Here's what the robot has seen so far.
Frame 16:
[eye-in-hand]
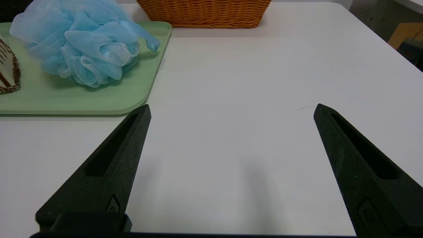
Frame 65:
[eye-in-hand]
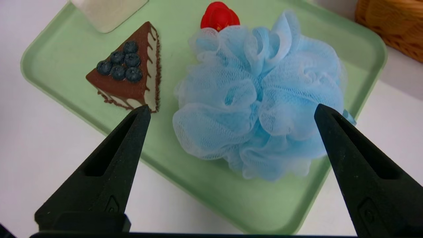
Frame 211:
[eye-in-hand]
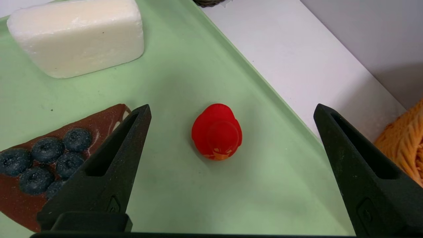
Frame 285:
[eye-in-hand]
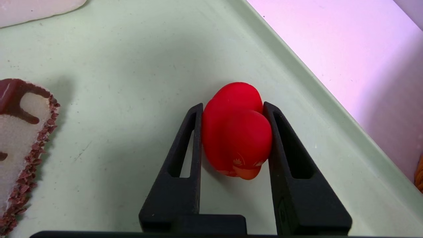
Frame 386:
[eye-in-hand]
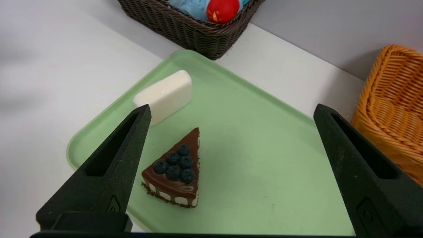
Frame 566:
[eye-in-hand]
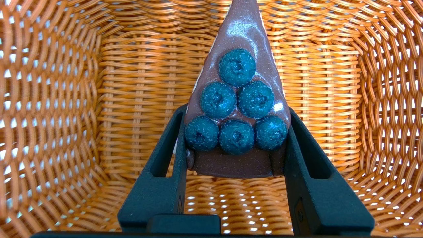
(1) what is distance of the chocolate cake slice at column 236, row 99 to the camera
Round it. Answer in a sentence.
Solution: The chocolate cake slice at column 236, row 99 sits 3 in from the camera.
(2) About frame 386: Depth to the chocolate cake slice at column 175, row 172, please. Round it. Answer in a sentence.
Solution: The z-distance from the camera to the chocolate cake slice at column 175, row 172 is 9 in.
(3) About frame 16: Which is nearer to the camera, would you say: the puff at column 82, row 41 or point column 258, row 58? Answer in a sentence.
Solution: When the puff at column 82, row 41 and point column 258, row 58 are compared by distance to the camera, the closer is the puff at column 82, row 41.
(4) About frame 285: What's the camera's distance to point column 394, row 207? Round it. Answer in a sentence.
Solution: The estimated depth of point column 394, row 207 from the camera is 6 in.
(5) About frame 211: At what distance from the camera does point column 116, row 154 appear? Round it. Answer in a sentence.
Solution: The range from the camera to point column 116, row 154 is 3 in.
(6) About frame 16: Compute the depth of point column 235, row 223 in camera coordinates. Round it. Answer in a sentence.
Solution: Point column 235, row 223 lies at roughly 7 in from the camera.
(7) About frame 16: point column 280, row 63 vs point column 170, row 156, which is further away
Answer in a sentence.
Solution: Ranking point column 280, row 63 and point column 170, row 156 by depth, the farther comes out as point column 280, row 63.
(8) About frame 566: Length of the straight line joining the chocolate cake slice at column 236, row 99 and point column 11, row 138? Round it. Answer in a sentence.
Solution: The chocolate cake slice at column 236, row 99 and point column 11, row 138 sit about 5 in from each other.
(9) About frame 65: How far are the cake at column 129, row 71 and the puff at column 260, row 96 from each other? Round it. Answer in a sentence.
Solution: The distance of the cake at column 129, row 71 from the puff at column 260, row 96 is about 5 in.
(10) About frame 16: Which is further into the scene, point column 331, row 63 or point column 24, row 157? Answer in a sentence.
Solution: Comparing how far point column 331, row 63 and point column 24, row 157 are from the camera, the farther is point column 331, row 63.
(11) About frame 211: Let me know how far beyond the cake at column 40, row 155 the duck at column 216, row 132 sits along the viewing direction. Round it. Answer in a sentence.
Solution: Seen from the camera, the duck at column 216, row 132 lies further off than the cake at column 40, row 155 by about 2 in.
